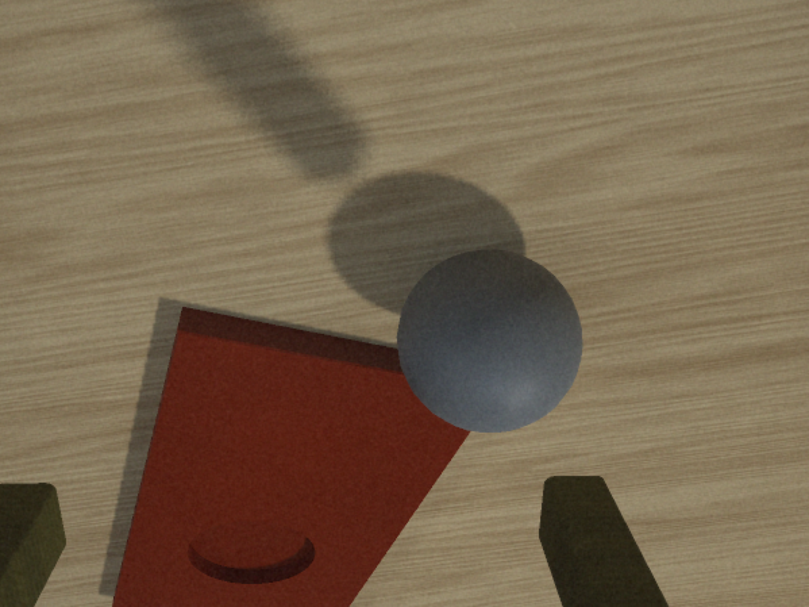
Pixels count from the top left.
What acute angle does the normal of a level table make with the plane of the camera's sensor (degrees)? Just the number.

46

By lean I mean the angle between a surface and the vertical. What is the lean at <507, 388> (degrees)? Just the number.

71

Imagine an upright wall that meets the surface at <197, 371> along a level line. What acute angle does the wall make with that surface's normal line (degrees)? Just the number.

0

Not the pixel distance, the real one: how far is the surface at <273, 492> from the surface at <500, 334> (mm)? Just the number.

114

